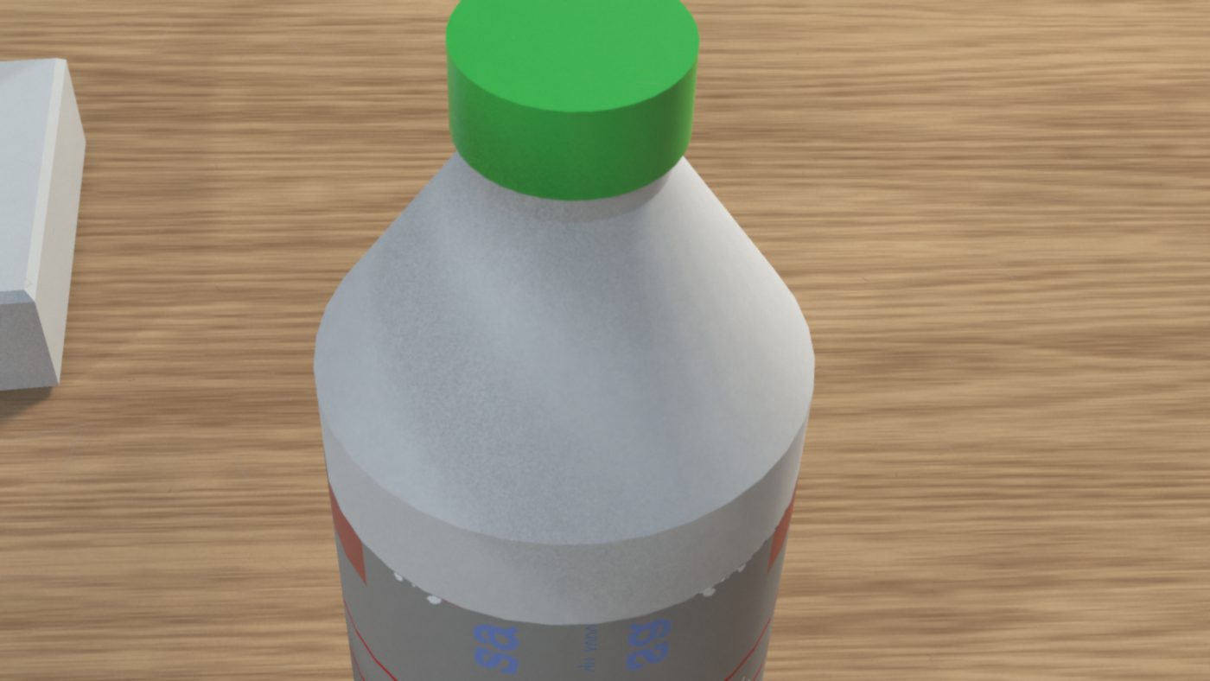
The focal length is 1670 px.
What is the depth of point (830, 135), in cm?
46.5
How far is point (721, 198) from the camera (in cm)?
44.4
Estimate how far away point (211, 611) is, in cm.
34.5
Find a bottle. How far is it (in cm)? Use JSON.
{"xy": [563, 378], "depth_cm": 20.4}
